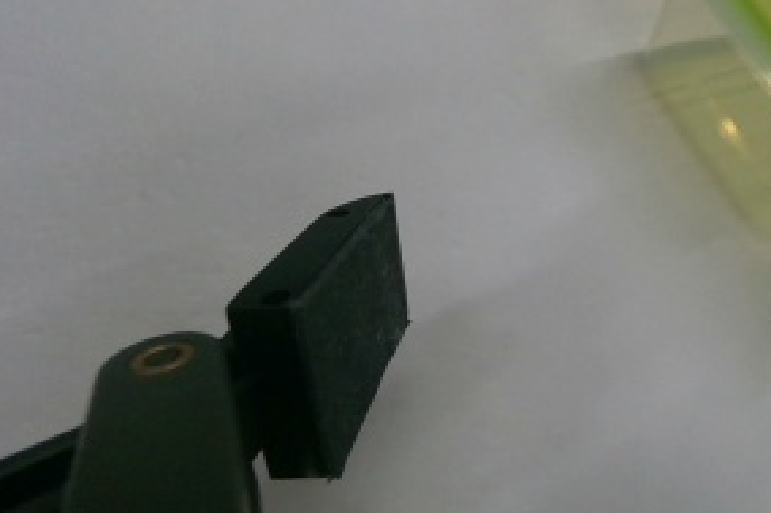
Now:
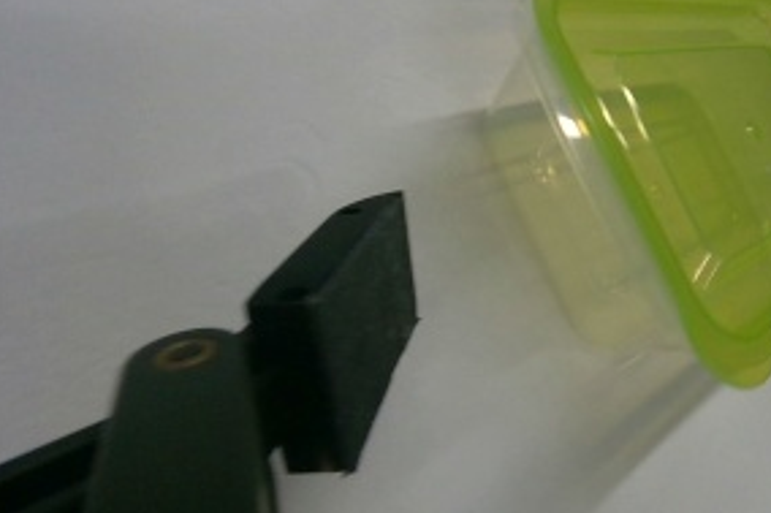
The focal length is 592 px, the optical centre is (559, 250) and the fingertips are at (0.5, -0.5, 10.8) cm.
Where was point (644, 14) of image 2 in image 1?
out of view
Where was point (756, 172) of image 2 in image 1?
out of view
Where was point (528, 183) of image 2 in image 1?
[690, 105]
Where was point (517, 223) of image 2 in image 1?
[683, 138]
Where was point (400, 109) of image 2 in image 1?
[572, 53]
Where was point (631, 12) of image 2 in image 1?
out of view
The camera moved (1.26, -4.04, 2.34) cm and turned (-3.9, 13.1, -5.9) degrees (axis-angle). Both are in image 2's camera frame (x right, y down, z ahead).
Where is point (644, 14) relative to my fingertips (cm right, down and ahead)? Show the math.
In image 1: out of view, so can't triangulate
Estimated depth ≈ 17.5 cm
Right of the camera = (x − centre x) × depth ÷ focal length = (644 − 559) × 17.5 ÷ 592 = 2.5 cm
Down from the camera = (y − centre y) × depth ÷ focal length = (14 − 250) × 17.5 ÷ 592 = -7.0 cm
Offset = (right, down, depth) − fingertips = (2.5, -7.0, 17.5) − (0.5, -0.5, 10.8) = (2.0, -6.5, 6.7) cm
Would the fingertips close on that exact spot? no
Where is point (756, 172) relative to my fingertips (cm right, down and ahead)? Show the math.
In image 1: out of view, so can't triangulate
Estimated depth ≈ 17.9 cm
Right of the camera = (x − centre x) × depth ÷ focal length = (756 − 559) × 17.9 ÷ 592 = 6.0 cm
Down from the camera = (y − centre y) × depth ÷ focal length = (172 − 250) × 17.9 ÷ 592 = -2.4 cm
Offset = (right, down, depth) − fingertips = (6.0, -2.4, 17.9) − (0.5, -0.5, 10.8) = (5.5, -1.9, 7.1) cm
Would the fingertips close on that exact spot? no
